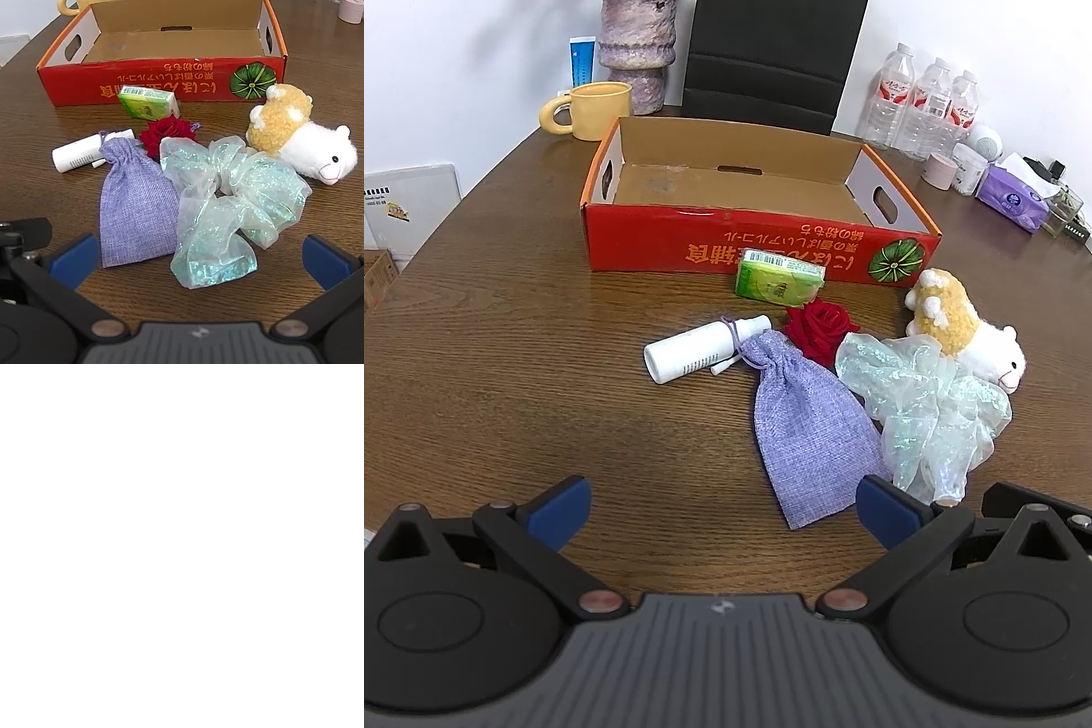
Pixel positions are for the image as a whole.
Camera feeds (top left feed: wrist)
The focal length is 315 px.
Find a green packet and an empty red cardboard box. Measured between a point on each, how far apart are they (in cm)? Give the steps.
Green packet: pixel (149, 107), depth ~ 36.0 cm
Empty red cardboard box: pixel (100, 84), depth ~ 39.2 cm
Offset in the image plane ~ 8.2 cm
Depth offset = 39.2 - 36.0 = 3.2 cm
Distance = sqrt(offset in the image plane**2 + depth offset**2) = sqrt(8.2**2 + 3.2**2) = 8.8 cm
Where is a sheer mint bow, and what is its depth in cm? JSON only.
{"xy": [231, 195], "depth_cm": 26.9}
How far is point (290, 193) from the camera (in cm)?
25.8
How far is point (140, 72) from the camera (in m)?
0.374
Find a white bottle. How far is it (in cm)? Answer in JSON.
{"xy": [79, 153], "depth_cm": 33.2}
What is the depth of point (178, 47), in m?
0.509
